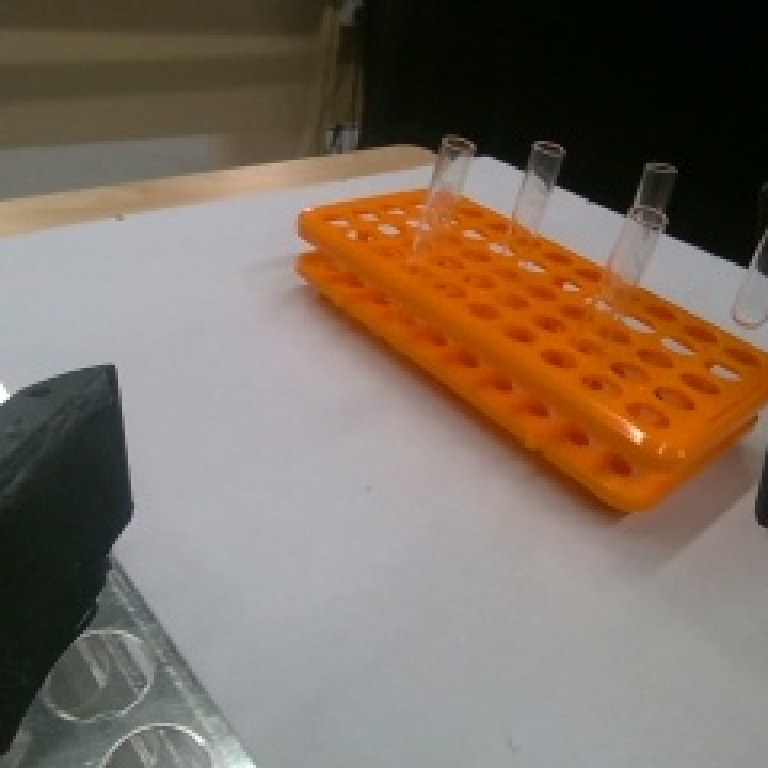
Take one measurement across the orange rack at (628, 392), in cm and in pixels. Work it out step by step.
True span ≈ 24.3 cm
Opposite edges: (299, 217), (723, 449)
Span in pixels = √((723 - 299)² + (449 - 217)²) = 483 px
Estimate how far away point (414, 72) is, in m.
1.480
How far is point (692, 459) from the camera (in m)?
0.267
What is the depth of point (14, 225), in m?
0.476
